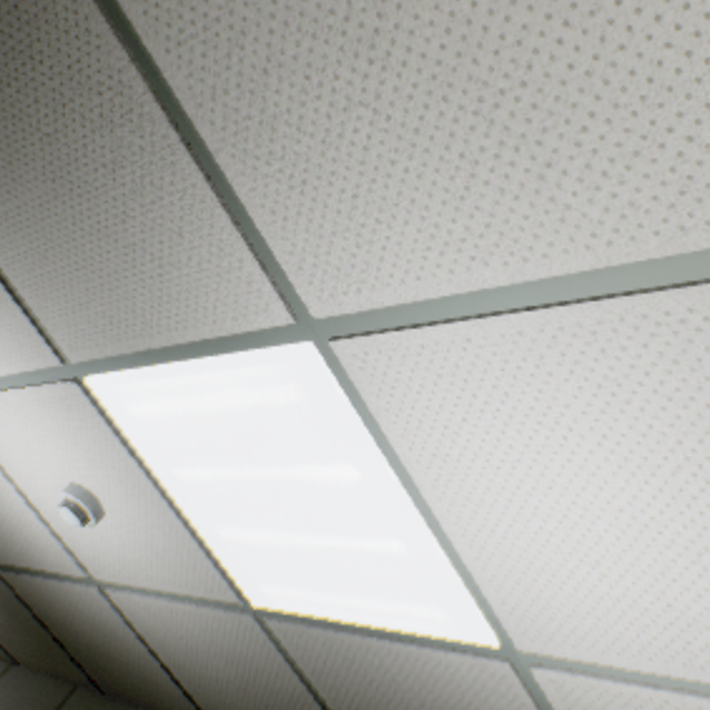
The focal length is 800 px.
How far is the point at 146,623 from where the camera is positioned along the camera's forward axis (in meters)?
3.43

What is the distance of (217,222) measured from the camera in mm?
1608

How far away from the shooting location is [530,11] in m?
1.00

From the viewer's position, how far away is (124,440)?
2.50 m

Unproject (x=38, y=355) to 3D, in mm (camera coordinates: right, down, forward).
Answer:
(-931, -16, 2413)

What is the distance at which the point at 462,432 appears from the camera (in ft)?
5.35

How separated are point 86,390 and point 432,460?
118cm

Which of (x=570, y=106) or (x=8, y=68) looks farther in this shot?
(x=8, y=68)

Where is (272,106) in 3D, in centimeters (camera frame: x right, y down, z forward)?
(-14, -43, 134)

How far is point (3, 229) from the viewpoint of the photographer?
2.06 metres

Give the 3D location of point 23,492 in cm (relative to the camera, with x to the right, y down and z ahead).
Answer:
(-130, 52, 328)

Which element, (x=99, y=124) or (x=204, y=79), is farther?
(x=99, y=124)

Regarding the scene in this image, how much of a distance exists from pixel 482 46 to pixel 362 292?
568mm

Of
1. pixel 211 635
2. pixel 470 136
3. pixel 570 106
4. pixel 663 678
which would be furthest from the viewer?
pixel 211 635

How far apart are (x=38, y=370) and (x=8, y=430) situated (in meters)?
0.52

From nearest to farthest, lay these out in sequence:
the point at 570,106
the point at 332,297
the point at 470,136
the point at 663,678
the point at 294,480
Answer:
the point at 570,106 → the point at 470,136 → the point at 332,297 → the point at 663,678 → the point at 294,480

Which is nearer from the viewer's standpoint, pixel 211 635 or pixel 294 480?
pixel 294 480

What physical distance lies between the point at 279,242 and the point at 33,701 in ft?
14.1

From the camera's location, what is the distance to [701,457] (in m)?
1.35

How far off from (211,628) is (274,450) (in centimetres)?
130

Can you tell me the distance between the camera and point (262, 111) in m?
1.36

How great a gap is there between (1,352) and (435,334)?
163 cm

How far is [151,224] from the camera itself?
173 cm
